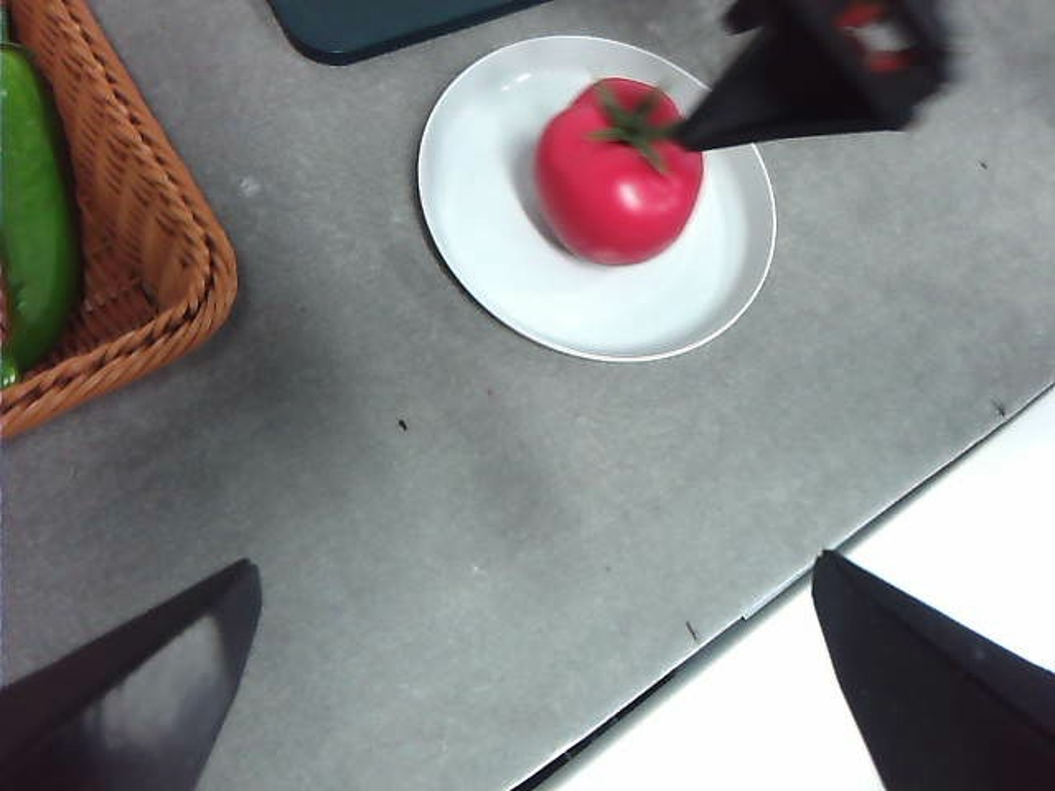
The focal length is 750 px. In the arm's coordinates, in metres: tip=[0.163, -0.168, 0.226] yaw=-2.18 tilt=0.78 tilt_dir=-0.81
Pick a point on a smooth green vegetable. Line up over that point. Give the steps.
Smooth green vegetable: pixel (33, 206)
Going straight down, the gripper lands at: (447, 663)
Gap right in the picture ≈ -0.175 m
Gap up in the picture ≈ 0.166 m
Picture right, in the arm's axes = (cos(yaw), sin(yaw)) = (cos(-2.18), sin(-2.18)) = (-0.572, -0.820)
Picture up, in the arm's axes = (-sin(yaw), cos(yaw)) = (0.820, -0.572)
Move = gap right * picture right + gap up * picture up = -0.175 * (-0.572, -0.820) + 0.166 * (0.820, -0.572) = (0.236, 0.049) m
Target = tip + move = (0.163, -0.168) + (0.236, 0.049) = (0.399, -0.119) m
Distance to move = sqrt(0.236^2 + 0.049^2) = 0.241 m
Already lined up (within 0.02 m)? 0.241 >= 0.02, so no
